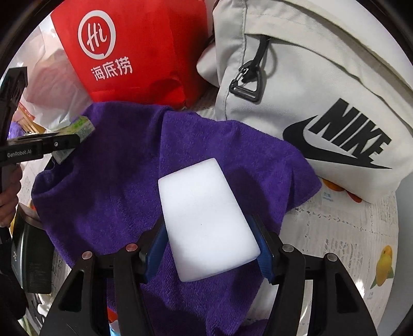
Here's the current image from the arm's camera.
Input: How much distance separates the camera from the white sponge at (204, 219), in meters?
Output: 0.093 m
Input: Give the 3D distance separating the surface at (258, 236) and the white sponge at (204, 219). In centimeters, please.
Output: 3.4 cm
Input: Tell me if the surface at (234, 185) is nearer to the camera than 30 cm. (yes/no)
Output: Yes
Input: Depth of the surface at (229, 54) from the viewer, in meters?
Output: 0.126 m
